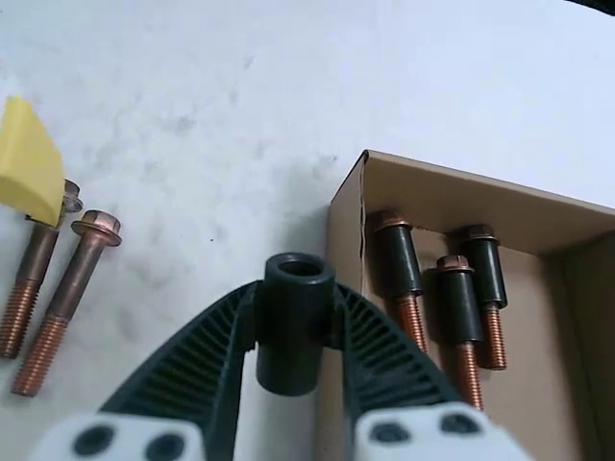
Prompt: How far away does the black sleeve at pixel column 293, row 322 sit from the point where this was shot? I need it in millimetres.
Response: 120 millimetres

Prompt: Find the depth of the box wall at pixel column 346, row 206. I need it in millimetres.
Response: 204 millimetres

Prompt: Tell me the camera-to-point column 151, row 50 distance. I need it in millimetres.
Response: 252 millimetres

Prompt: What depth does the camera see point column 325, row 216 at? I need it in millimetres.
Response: 233 millimetres

